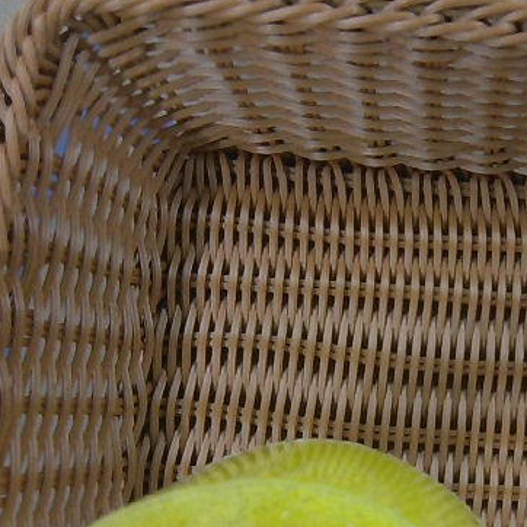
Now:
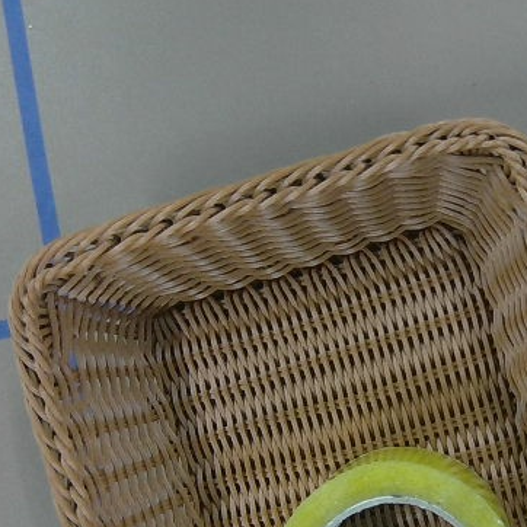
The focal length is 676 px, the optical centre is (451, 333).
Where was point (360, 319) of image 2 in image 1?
[465, 261]
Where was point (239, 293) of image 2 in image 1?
[318, 167]
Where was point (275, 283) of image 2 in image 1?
[371, 173]
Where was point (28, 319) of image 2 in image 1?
[30, 48]
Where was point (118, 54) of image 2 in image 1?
out of view
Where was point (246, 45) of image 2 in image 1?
out of view
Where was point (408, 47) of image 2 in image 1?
out of view
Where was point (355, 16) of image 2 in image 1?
out of view
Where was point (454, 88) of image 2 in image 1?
out of view
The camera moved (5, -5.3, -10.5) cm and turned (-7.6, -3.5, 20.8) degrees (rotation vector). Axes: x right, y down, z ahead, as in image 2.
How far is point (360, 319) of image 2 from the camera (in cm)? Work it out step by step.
Match in image 1: (465, 261)
Lens distortion: small
With the camera's turn undone = (465, 261) rotated by (7.6, 3.5, -20.8) degrees = (463, 162)
Shift in y = 162 - 319 = -157 px
Pixels from centre = 162 - 333 = -171 px
Depth = (focal length * move down - pixels from centre * move ahead) / shift = (676 * (-5.3) - (-171) * (-10.5)) / (-157) = (-3582.8 - 1795.5) / (-157) = -5378.3 / (-157) = 34.3 cm
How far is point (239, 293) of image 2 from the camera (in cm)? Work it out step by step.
Match in image 1: (318, 167)
Lens distortion: small
With the camera's turn undone = (318, 167) rotated by (7.6, 3.5, -20.8) degrees = (288, 126)
Shift in y = 126 - 293 = -167 px
Pixels from centre = 126 - 333 = -207 px
Depth = (focal length * move down - pixels from centre * move ahead) / shift = (676 * (-5.3) - (-207) * (-10.5)) / (-167) = (-3582.8 - 2173.5) / (-167) = -5756.3 / (-167) = 34.5 cm
